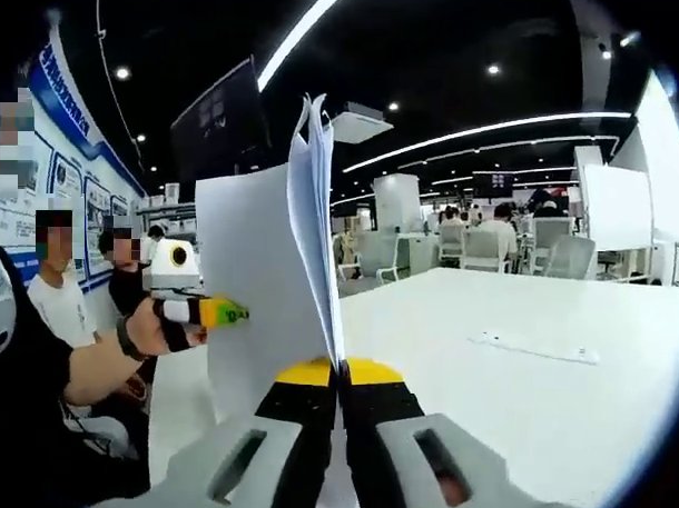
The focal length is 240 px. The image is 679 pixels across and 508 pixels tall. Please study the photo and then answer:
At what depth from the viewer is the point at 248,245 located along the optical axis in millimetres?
204

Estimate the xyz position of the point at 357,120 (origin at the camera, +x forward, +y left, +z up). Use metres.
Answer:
(2.898, -0.257, 1.865)

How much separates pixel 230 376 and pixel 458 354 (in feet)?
1.214

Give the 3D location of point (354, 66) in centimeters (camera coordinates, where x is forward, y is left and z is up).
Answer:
(209.3, -17.7, 219.9)

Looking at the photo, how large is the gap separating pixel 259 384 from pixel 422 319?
1.478 feet

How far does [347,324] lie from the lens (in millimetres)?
571

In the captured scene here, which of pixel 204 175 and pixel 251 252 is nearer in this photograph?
pixel 251 252

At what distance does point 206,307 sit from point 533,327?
0.592m

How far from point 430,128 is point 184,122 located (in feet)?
13.771

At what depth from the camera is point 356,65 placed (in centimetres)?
207.7

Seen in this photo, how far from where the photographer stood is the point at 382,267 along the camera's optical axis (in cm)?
256.1

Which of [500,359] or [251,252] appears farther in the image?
[500,359]

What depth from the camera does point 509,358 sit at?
0.984ft

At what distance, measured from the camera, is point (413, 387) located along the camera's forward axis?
299 millimetres

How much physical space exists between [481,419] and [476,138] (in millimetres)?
5395

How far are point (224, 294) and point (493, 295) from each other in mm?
723

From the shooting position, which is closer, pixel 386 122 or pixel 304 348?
pixel 304 348

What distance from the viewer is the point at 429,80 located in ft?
7.556

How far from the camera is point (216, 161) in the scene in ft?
2.419

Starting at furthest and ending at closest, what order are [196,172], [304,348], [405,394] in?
[196,172]
[304,348]
[405,394]

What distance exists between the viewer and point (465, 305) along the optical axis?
587mm

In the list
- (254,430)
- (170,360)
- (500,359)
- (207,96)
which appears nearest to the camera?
(254,430)

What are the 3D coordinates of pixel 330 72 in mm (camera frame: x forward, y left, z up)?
(2207, 112, 2184)
